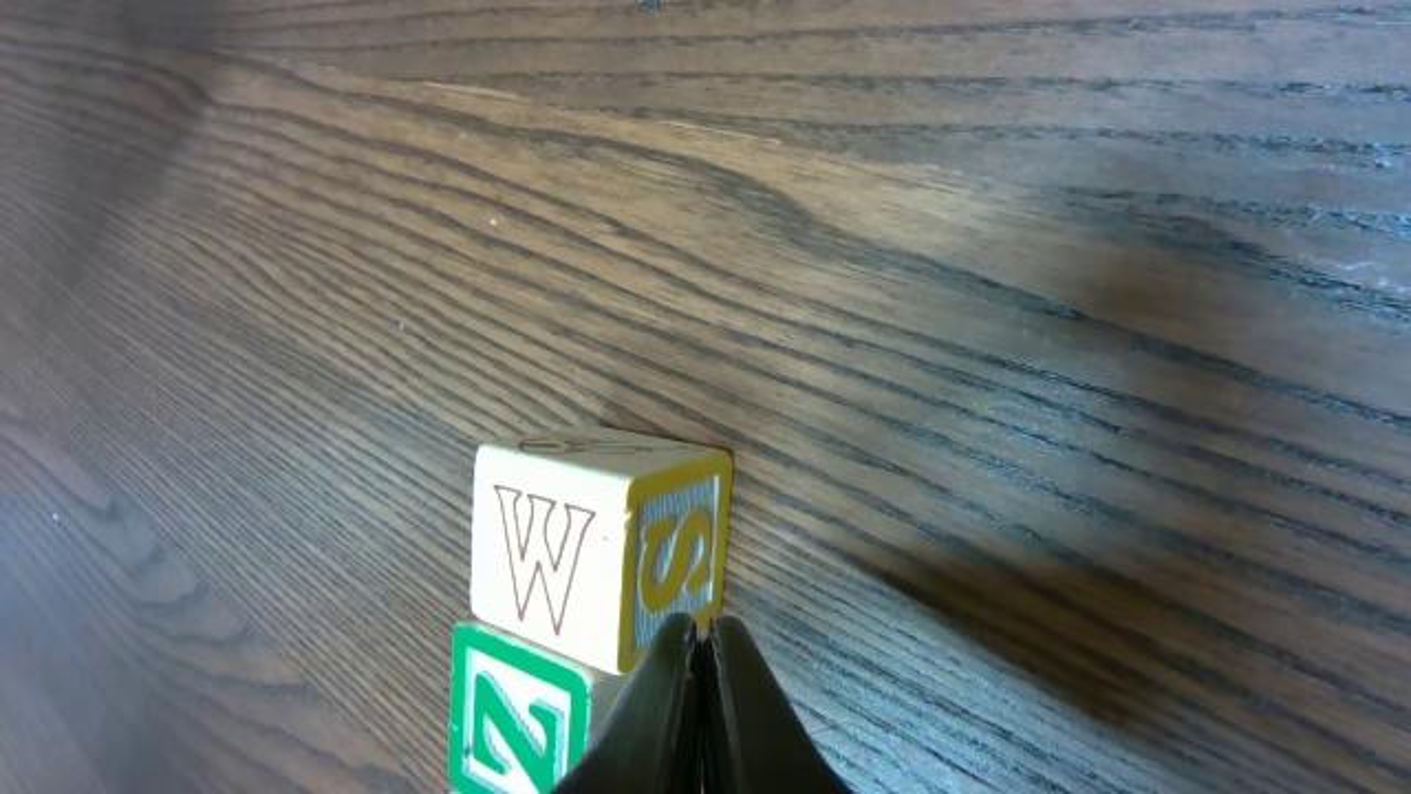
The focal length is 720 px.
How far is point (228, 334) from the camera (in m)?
0.212
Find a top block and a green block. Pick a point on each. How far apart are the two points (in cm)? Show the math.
Top block: pixel (600, 514), depth: about 10.0 cm
Green block: pixel (521, 695), depth: about 11.0 cm
Difference across the image: about 3.3 cm
Depth difference = 11.0 - 10.0 = 1.0 cm
Straight-line distance = sqrt(difference across the image^2 + depth difference^2) = sqrt(3.3^2 + 1.0^2) = 3.4 cm
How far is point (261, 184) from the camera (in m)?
0.198
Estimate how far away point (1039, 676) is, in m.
0.098
